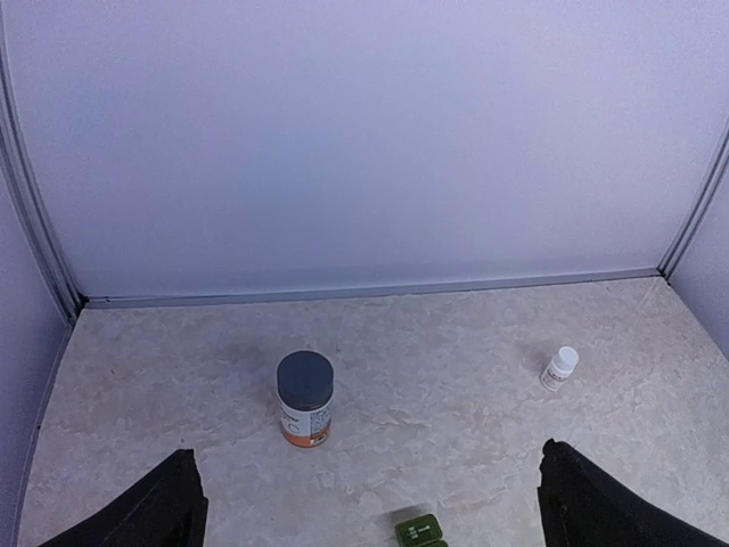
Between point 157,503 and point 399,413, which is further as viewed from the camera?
point 399,413

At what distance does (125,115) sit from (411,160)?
365 mm

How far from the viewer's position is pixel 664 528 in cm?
4.8

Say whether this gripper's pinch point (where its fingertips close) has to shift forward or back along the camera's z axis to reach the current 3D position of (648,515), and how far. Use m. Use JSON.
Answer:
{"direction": "back", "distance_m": 0.041}

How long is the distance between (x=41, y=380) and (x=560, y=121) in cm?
83.5

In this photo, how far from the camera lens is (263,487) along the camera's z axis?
0.361m

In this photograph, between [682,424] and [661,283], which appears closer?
[682,424]

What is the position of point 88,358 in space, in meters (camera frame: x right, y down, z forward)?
(-0.374, 0.113, 0.445)

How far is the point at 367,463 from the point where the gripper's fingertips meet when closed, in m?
0.337

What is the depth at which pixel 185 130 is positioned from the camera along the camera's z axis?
42.4cm

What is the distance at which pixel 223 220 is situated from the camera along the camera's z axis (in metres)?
0.515

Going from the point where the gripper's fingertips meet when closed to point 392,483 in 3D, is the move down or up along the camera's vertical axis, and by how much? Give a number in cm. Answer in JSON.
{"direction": "down", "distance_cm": 16.6}

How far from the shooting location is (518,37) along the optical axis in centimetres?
41.4

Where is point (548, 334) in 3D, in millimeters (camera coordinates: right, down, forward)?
(278, 92, 566)

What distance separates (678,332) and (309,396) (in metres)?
0.680

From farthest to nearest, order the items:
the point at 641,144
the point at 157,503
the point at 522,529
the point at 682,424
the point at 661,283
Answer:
the point at 661,283, the point at 641,144, the point at 682,424, the point at 522,529, the point at 157,503

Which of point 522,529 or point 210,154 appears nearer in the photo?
point 522,529

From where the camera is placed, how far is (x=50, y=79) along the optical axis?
1.097ft

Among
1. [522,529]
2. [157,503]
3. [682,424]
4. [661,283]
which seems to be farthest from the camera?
[661,283]

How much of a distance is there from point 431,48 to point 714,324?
800 millimetres

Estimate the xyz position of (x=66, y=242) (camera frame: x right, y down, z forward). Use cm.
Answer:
(-44.1, -4.7, 47.8)

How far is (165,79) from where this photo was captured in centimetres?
37.9

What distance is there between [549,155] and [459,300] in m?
0.260

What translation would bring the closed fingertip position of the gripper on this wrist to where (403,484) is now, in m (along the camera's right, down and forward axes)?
(0.038, 0.168, 0.285)

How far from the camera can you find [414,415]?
0.446 metres

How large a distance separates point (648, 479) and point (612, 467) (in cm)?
6.1

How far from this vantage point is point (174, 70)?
0.375m
